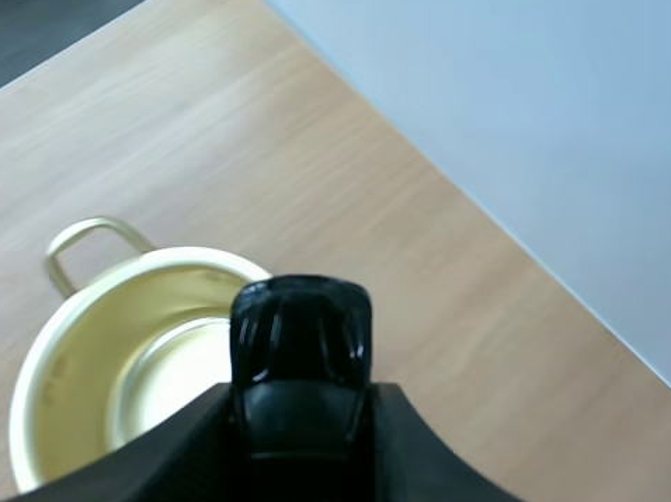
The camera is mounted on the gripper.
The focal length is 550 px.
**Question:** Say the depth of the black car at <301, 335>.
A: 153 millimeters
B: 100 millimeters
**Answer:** B: 100 millimeters

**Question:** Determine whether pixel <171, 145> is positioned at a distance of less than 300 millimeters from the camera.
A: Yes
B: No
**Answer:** B: No

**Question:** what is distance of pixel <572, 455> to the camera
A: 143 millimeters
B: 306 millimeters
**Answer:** B: 306 millimeters

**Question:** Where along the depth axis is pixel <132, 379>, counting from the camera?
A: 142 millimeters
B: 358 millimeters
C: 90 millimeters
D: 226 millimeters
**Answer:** B: 358 millimeters

